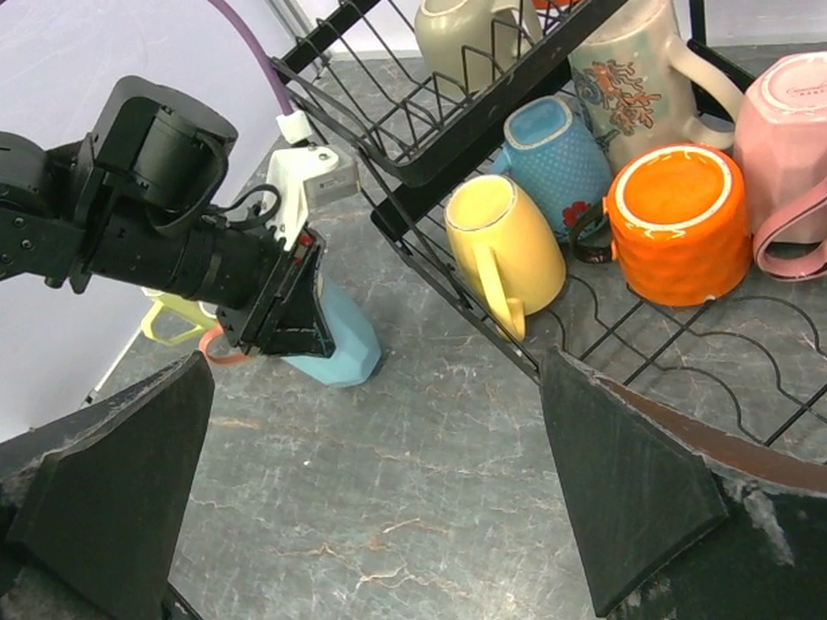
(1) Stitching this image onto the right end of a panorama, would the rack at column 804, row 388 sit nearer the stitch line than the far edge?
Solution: no
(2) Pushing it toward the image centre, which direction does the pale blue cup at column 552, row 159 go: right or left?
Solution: left
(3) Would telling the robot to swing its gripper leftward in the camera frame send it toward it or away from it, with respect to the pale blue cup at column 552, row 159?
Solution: away from it
